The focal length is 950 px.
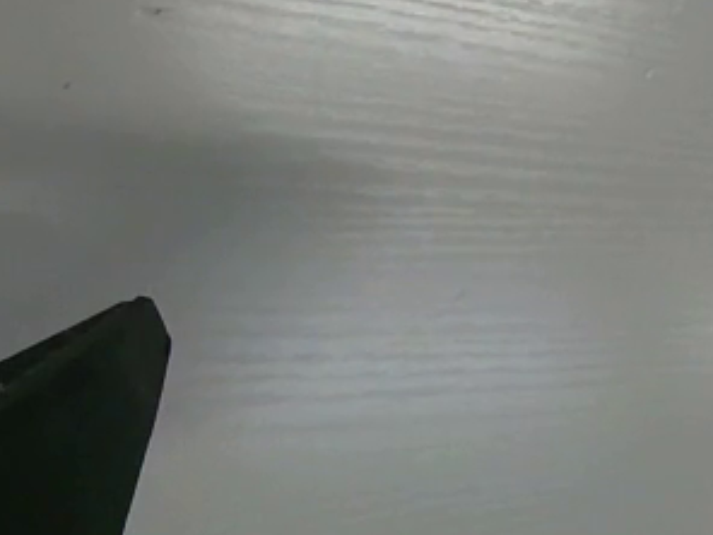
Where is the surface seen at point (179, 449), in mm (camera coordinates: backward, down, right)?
(-209, 38, -37)

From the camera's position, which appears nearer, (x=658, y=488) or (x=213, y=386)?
(x=213, y=386)

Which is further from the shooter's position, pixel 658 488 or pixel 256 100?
pixel 658 488

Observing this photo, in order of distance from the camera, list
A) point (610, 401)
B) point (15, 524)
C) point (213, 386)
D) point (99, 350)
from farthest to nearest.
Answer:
point (610, 401) → point (213, 386) → point (99, 350) → point (15, 524)

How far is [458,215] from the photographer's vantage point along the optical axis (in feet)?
0.707

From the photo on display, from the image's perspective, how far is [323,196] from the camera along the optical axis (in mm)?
202

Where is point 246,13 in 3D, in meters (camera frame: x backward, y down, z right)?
(-0.183, -0.049, -0.021)

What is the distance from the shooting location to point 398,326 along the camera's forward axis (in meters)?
0.219

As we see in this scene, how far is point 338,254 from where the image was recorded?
0.207m

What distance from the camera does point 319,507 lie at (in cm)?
22.8

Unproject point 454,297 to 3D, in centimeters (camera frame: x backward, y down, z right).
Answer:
(-22.2, 0.7, 2.3)

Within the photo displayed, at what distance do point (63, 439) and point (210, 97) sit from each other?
84 millimetres

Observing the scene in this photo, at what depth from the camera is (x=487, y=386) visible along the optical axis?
0.235 meters

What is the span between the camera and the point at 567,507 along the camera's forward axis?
0.260 m

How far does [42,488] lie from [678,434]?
20.1 centimetres

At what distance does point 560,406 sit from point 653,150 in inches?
2.80

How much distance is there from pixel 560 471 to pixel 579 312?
4.7 cm

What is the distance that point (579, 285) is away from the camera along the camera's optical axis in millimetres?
235

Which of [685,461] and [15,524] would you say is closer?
[15,524]

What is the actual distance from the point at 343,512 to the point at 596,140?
0.108 m

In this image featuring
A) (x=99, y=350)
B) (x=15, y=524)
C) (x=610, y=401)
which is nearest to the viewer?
(x=15, y=524)

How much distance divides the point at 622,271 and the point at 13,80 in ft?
0.490

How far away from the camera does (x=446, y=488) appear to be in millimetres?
241
